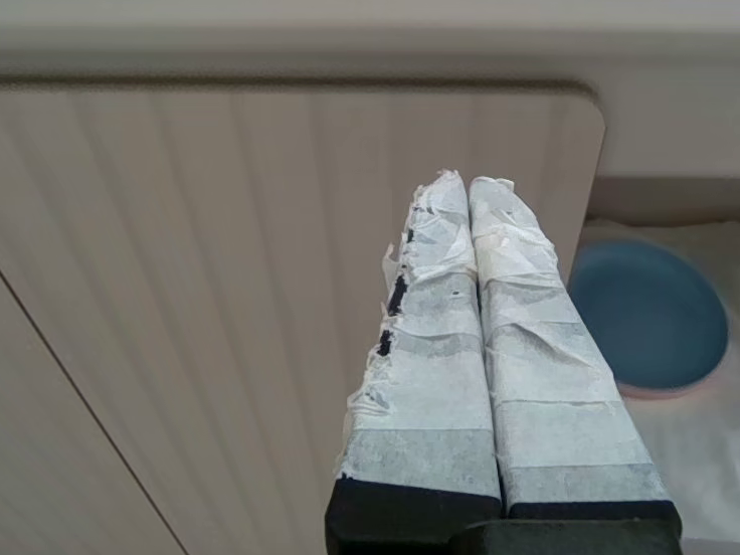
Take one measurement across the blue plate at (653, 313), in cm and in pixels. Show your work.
True size: about 18.8 cm
Edges: (613, 242), (693, 385)
Size in pixels = sqrt((693 - 613)^2 + (385 - 242)^2) = 164 px
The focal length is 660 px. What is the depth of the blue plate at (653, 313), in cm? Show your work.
Depth = focal length * true size / size in pixels = 660 * 18.8 / 164 = 75.7 cm
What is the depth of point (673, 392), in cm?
65.0
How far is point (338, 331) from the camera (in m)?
0.491
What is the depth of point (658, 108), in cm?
36.2
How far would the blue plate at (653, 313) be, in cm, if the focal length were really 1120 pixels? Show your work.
Depth = focal length * true size / size in pixels = 1120 * 18.8 / 164 = 128.4 cm
